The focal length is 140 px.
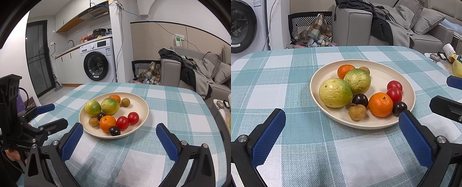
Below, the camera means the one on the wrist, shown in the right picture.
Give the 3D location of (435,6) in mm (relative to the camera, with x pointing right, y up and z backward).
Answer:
(1412, 1254, -1420)

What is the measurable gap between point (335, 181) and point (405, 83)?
22.4 cm

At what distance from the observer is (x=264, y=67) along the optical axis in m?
0.309

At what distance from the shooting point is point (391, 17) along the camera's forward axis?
107.0 centimetres

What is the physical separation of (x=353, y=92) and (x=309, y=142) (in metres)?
0.112

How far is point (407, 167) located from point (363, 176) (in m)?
0.060

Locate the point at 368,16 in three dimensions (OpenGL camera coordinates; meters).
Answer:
(0.160, 0.533, -0.833)

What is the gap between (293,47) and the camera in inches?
47.98

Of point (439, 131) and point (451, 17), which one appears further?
point (451, 17)

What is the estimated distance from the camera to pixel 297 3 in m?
1.221

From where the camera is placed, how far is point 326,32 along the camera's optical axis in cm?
144.2

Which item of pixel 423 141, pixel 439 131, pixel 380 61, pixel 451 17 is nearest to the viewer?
pixel 423 141

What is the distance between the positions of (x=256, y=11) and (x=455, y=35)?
2111 mm

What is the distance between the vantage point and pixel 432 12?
109.8cm

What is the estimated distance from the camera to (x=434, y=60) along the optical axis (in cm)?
66.1

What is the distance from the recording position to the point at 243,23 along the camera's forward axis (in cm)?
84.6

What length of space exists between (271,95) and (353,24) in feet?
2.671

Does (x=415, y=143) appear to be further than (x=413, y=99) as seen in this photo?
No

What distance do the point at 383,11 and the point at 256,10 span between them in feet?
3.571

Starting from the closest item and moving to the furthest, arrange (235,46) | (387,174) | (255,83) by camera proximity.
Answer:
1. (387,174)
2. (255,83)
3. (235,46)

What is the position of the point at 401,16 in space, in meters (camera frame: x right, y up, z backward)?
(0.543, 0.718, -1.078)

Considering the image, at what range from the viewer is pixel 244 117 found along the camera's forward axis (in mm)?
182
